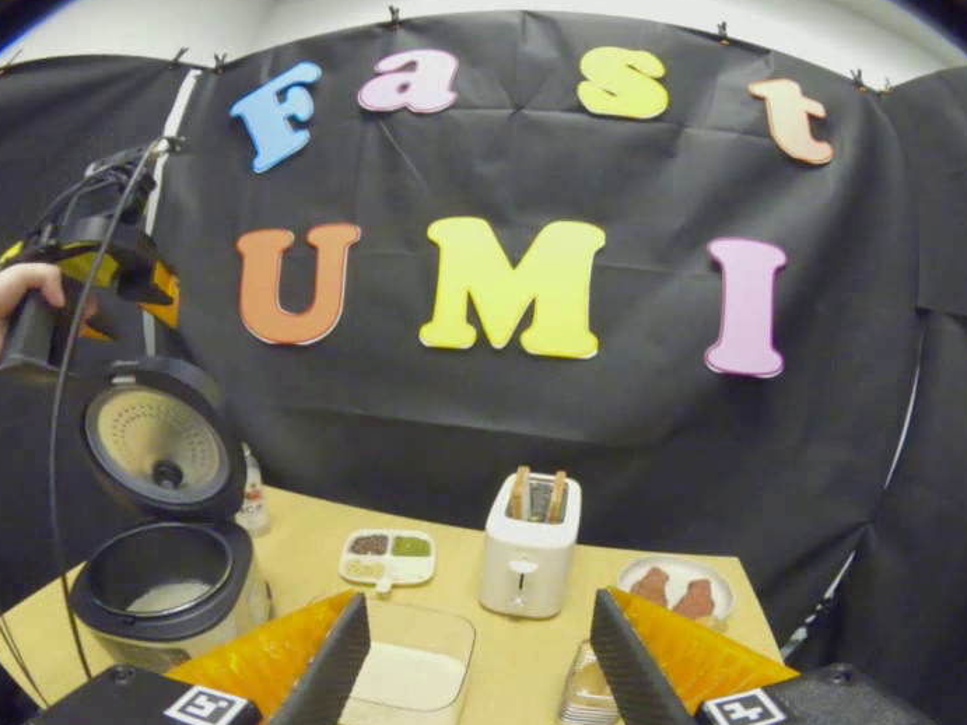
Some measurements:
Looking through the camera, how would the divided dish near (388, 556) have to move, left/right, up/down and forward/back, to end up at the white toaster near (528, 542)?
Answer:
21.7 cm to the right, then 8.3 cm up, then 16.9 cm back
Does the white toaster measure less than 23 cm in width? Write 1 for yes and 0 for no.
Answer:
1
